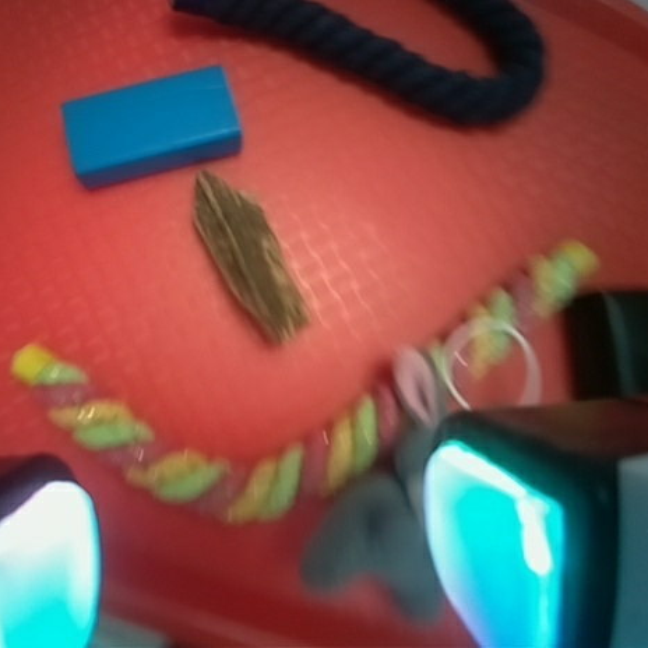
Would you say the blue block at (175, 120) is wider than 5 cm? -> no
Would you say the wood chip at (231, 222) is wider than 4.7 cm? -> no
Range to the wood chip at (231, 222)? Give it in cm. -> 15.9
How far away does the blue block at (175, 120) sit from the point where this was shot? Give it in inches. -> 6.4
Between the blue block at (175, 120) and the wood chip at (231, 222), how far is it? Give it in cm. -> 4.3
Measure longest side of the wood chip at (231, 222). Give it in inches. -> 2.6
